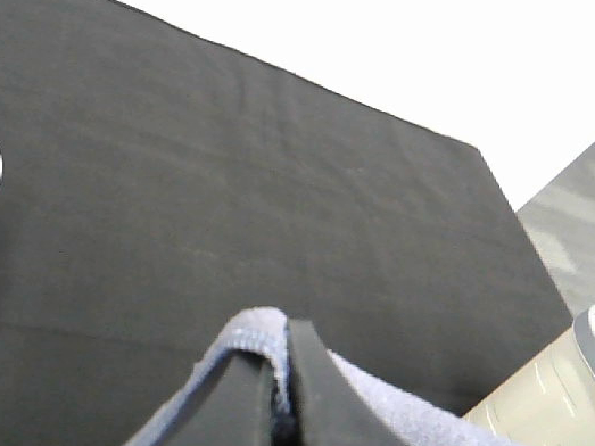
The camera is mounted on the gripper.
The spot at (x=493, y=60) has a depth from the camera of 1076 mm.
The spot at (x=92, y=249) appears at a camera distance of 536 mm.
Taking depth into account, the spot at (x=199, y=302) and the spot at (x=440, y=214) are 498 mm apart.
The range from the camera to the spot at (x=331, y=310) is 647 mm.
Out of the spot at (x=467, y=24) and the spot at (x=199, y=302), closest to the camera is the spot at (x=199, y=302).
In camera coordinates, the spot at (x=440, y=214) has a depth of 921 mm.
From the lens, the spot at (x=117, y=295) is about 517 mm away.
